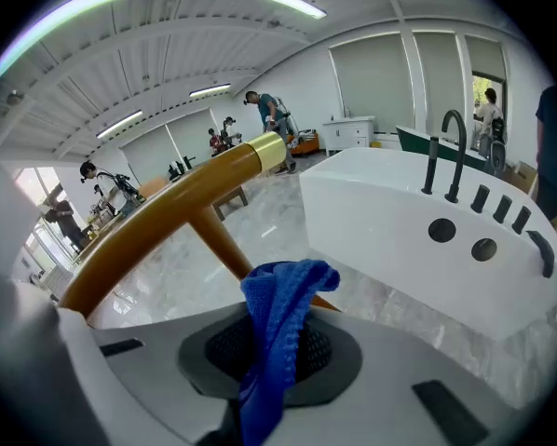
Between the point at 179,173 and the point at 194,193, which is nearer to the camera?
the point at 194,193

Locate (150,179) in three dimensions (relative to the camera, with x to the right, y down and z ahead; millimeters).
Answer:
(-4156, -1516, 3570)

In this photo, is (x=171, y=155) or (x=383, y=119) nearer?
(x=383, y=119)

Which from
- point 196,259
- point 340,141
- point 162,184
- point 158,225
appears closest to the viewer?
point 158,225

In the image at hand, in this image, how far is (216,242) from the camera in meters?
0.101

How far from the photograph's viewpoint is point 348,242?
0.759 meters

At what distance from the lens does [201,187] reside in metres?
0.082

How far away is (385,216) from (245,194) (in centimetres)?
220.8

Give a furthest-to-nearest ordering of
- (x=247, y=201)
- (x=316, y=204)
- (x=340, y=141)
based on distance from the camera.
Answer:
(x=340, y=141)
(x=247, y=201)
(x=316, y=204)

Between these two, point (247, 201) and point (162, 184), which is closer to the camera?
point (247, 201)

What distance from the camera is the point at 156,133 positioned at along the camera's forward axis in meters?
3.221

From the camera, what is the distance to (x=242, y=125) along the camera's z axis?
4.486 m

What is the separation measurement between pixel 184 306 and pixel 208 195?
1279mm

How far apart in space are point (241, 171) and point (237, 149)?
0.018m

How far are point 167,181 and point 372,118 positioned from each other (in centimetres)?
592.3

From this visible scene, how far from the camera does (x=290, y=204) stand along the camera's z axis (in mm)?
1725

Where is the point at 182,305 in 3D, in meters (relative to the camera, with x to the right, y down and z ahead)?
(-0.793, 0.674, 0.907)

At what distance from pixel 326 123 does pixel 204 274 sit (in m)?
3.496

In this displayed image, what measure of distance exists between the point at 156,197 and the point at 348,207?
70.9cm

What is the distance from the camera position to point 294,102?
3178 millimetres

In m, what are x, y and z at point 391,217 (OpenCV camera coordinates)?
(0.469, -0.030, 0.502)

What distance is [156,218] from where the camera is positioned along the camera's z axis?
6.9 cm

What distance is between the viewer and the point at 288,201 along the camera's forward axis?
178.6 cm
